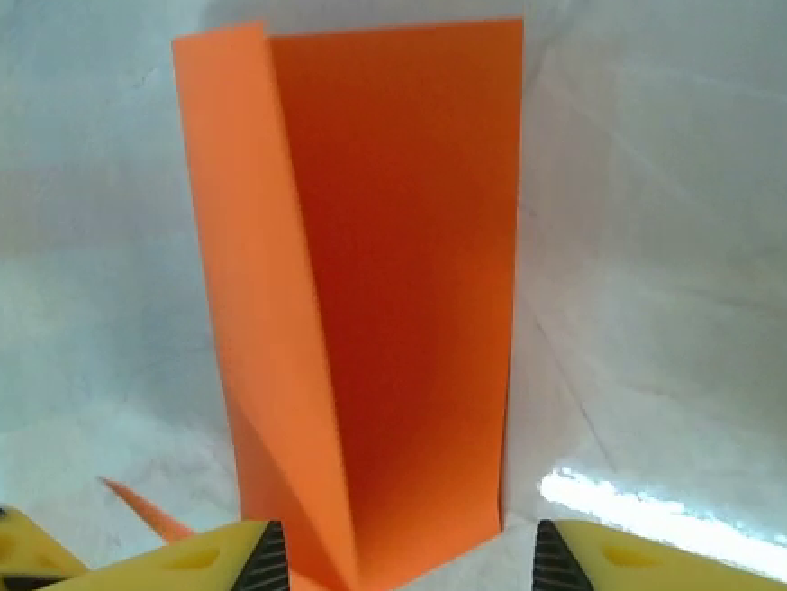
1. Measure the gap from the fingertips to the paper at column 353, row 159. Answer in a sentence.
Distance from the claw tips to the paper at column 353, row 159 is estimated at 0.057 m.
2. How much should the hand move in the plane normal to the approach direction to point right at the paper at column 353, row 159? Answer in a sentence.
The gripper should go 0.008 m to the left and 0.043 m up.
